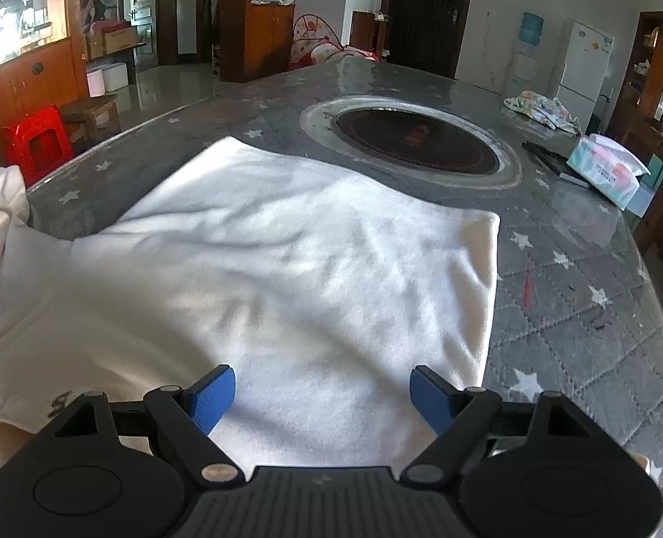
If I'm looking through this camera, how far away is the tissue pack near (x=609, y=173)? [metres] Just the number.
0.389

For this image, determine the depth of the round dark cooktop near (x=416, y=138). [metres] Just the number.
0.450

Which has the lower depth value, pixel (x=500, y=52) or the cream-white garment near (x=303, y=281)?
cream-white garment near (x=303, y=281)

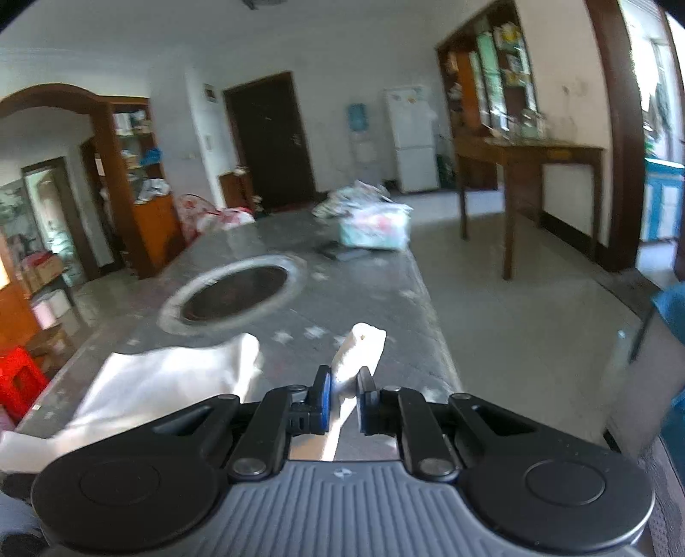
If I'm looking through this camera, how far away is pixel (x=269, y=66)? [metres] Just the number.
3.537

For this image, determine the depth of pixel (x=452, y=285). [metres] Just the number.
1.791

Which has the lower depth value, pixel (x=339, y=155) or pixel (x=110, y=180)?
pixel (x=110, y=180)

